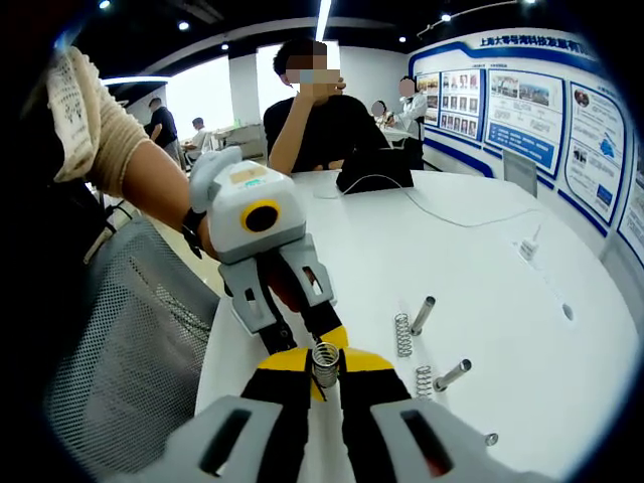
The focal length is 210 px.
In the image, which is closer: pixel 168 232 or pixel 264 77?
pixel 168 232

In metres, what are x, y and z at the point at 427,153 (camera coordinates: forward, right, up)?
(3.455, 1.941, 1.835)

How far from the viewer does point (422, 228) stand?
399mm

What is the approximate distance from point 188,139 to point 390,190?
462.1 centimetres

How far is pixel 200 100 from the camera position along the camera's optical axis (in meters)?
3.058

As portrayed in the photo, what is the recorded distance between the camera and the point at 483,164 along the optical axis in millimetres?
2055

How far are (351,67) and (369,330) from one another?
4713 millimetres

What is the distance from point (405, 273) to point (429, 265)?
1.97 inches

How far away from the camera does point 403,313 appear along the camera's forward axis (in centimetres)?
23.4

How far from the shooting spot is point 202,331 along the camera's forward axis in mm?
260

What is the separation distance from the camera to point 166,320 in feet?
0.694

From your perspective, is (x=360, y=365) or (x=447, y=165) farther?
(x=447, y=165)

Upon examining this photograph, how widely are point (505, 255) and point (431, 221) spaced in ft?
0.611

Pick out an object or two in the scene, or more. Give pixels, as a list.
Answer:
- blue-headed wall board [523, 45]

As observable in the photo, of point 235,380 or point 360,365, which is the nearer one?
point 360,365

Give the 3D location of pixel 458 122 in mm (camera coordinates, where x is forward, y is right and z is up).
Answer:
(2304, 1982, 1900)

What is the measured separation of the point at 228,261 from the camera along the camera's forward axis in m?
0.158

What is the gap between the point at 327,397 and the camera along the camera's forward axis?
0.557 ft
